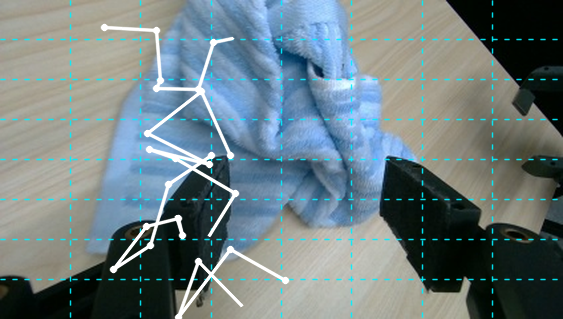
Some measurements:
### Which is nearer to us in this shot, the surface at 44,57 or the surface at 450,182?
surface at 44,57

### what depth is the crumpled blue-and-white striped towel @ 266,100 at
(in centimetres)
15.6

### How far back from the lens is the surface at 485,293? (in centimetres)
6.4

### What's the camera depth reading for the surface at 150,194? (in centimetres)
16.0

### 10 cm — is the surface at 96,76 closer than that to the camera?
No.

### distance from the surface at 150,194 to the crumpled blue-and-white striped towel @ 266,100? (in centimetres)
8.3

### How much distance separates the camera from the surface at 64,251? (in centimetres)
13.9

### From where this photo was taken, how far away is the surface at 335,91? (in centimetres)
14.1

